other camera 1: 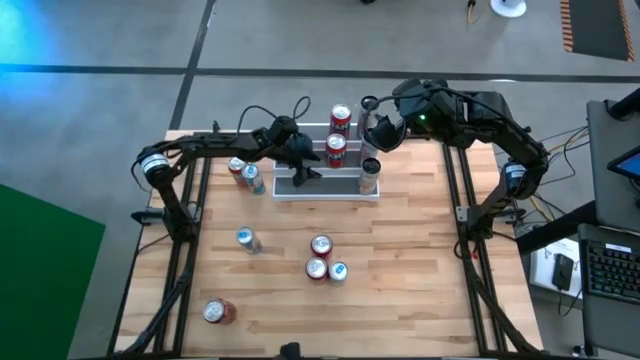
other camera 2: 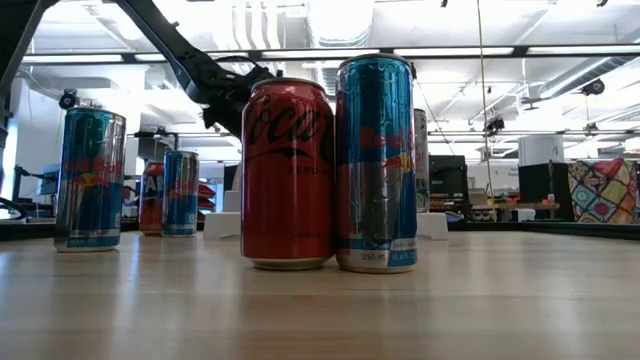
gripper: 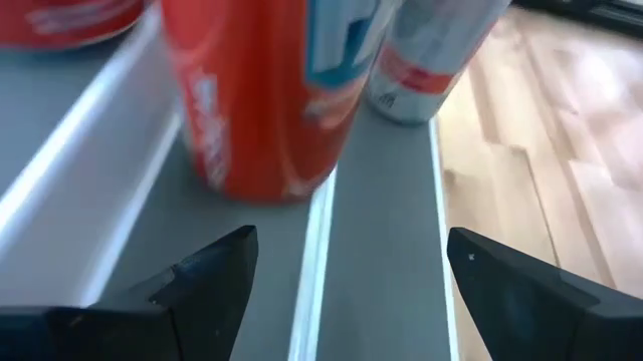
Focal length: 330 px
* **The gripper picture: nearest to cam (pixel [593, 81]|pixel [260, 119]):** pixel [260, 119]
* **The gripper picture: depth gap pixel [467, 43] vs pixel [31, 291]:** 8.5 centimeters
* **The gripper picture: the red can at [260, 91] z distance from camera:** 9.5 centimeters
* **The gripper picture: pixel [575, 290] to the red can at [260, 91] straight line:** 9.0 centimeters
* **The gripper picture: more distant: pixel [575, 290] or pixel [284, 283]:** pixel [284, 283]
